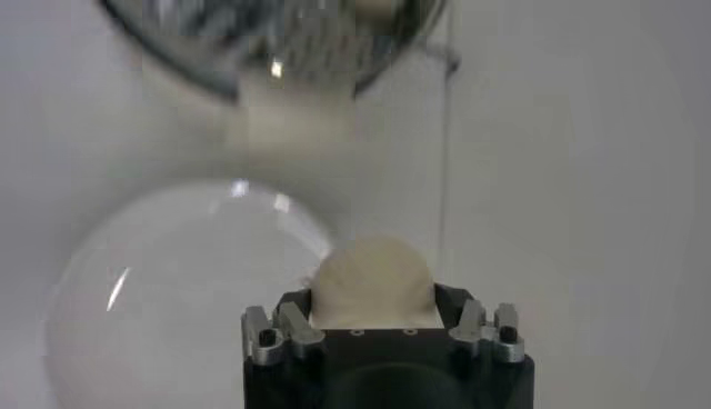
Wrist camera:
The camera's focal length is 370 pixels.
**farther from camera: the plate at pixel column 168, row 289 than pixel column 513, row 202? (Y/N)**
N

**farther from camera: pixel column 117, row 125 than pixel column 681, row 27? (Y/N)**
N

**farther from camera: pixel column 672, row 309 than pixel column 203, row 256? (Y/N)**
Y

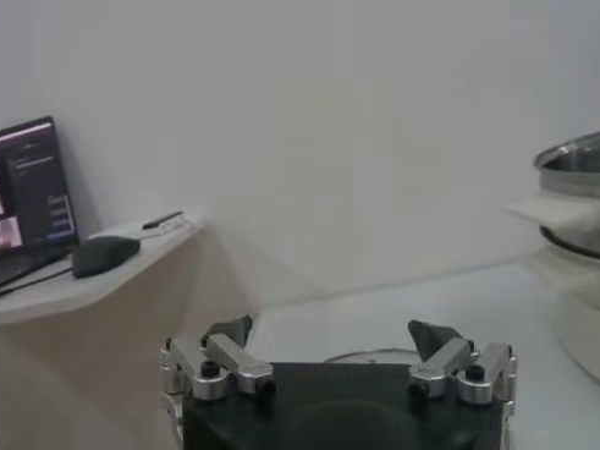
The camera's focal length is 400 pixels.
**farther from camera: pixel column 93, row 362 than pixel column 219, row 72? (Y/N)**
Y

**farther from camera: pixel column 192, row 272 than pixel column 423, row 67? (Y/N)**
Y

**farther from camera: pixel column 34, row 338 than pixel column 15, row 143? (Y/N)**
Y

